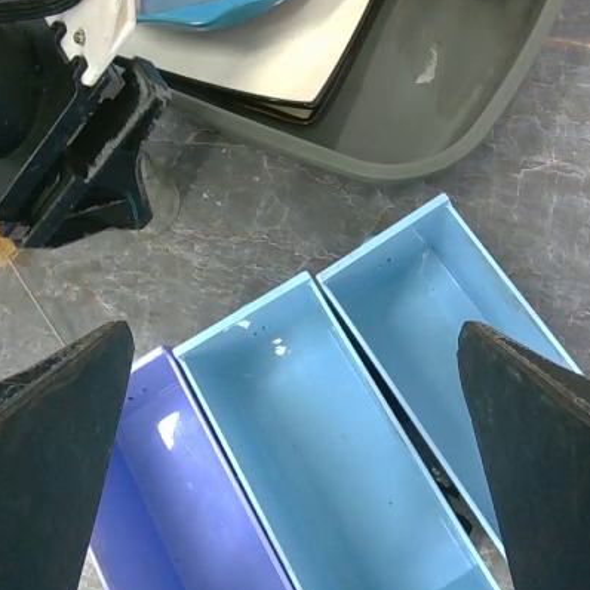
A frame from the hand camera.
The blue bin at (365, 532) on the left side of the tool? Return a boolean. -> false
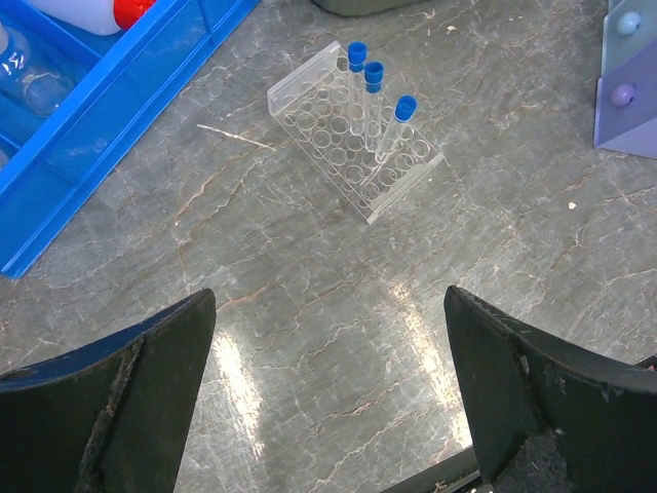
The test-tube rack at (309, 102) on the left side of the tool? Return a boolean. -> true
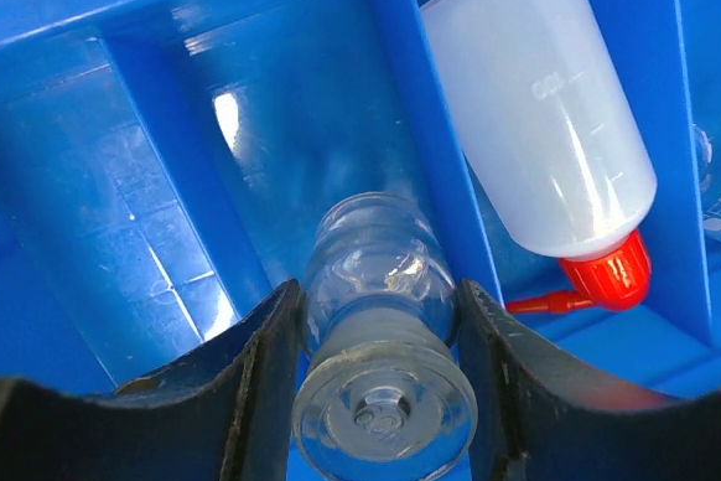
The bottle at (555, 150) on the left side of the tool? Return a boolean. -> false
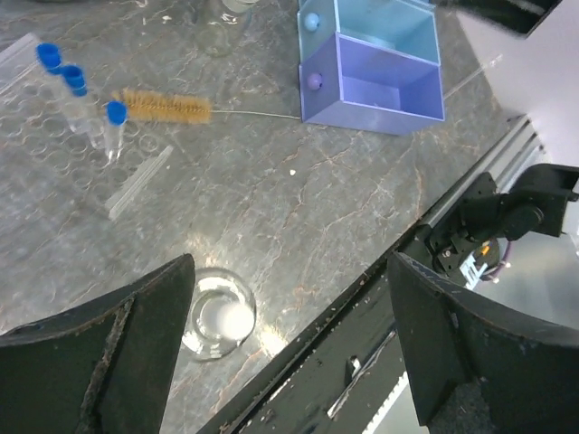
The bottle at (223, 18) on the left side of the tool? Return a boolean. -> true
